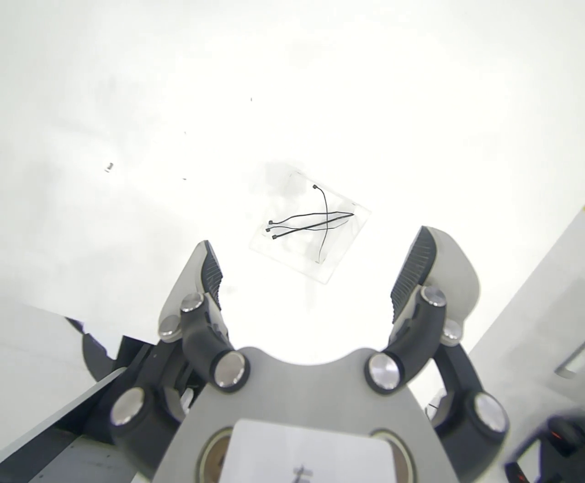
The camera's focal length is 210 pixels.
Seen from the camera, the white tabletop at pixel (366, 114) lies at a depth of 21.1cm.
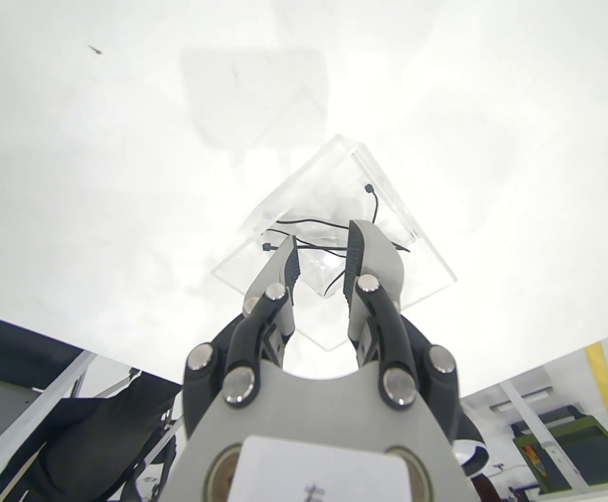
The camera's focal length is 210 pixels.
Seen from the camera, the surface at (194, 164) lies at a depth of 11.8cm.
